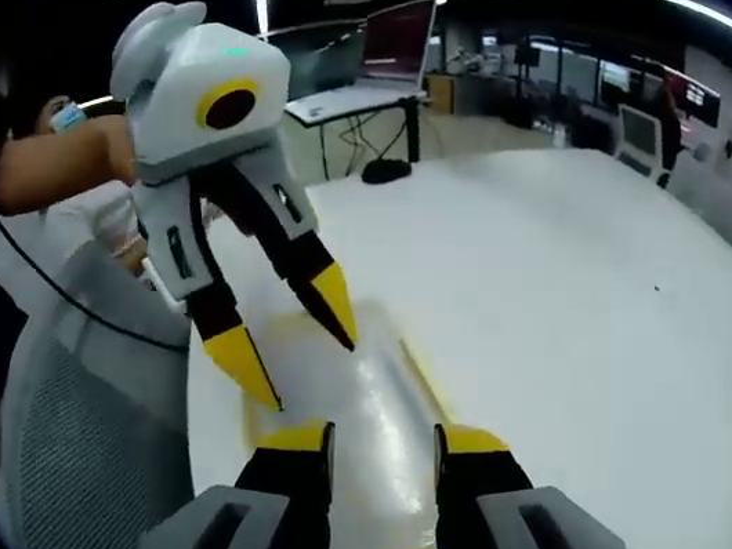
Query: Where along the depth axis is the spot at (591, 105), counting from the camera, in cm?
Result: Maybe 265.5 cm.
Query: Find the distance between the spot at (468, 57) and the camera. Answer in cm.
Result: Looks like 373.5 cm.
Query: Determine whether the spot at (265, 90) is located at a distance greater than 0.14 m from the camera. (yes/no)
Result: no
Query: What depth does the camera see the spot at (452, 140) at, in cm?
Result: About 300.6 cm.
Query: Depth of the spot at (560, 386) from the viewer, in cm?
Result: About 19.9 cm from the camera.
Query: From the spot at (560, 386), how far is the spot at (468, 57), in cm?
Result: Around 543.1 cm.
